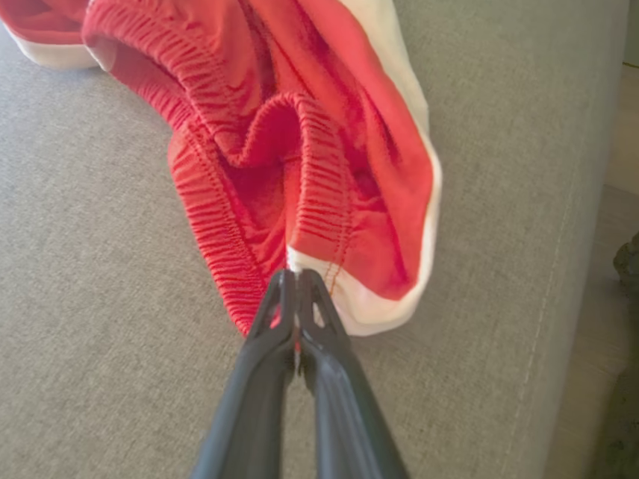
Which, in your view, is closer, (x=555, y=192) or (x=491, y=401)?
(x=491, y=401)

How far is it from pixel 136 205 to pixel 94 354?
0.062m

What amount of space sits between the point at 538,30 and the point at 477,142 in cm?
9.8

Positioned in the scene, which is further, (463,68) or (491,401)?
(463,68)

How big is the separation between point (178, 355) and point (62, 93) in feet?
0.562

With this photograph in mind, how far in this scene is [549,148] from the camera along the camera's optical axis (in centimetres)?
17.3

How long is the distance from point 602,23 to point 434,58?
0.374 ft

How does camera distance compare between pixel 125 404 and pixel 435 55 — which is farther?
pixel 435 55

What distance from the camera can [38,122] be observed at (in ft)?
0.607

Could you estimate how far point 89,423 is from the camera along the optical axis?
118mm

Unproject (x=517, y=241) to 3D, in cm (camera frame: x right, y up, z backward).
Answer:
(7.9, -0.1, -15.2)

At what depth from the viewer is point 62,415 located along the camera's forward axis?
11.9 cm

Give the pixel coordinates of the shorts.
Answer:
[279,113]

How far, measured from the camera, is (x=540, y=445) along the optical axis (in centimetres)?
12.5

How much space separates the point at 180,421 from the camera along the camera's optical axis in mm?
119

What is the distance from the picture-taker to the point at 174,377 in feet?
0.409

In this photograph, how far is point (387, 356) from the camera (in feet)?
0.429

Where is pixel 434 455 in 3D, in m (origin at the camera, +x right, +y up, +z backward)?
(0.036, -0.068, -0.120)

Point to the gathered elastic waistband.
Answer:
(204,210)
